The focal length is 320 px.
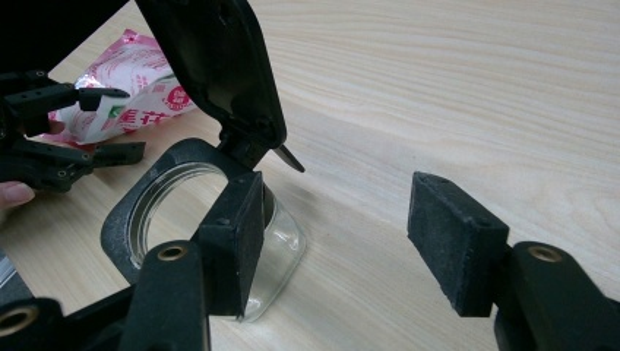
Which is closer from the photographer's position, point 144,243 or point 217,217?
point 217,217

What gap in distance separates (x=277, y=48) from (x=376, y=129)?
0.147m

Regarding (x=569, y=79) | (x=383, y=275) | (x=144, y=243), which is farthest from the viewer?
(x=569, y=79)

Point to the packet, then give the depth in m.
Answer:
[136, 81], 0.297 m

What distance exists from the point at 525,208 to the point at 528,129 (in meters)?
0.059

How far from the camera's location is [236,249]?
7.3 cm

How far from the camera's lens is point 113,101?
0.954 ft

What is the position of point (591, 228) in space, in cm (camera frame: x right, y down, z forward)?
(15.9, 3.0, 17.7)

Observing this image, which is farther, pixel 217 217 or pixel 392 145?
pixel 392 145

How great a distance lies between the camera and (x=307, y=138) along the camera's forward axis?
0.848ft

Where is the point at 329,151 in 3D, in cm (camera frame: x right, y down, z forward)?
(1.6, -1.9, 24.7)

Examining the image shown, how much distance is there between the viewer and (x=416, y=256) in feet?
0.635

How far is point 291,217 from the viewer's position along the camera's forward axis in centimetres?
22.0

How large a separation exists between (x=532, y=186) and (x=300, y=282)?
0.517 feet

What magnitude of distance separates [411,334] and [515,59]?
21.6cm

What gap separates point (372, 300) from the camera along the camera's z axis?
7.40 inches

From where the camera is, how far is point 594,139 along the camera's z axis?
200 mm

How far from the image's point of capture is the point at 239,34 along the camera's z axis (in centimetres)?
10.1
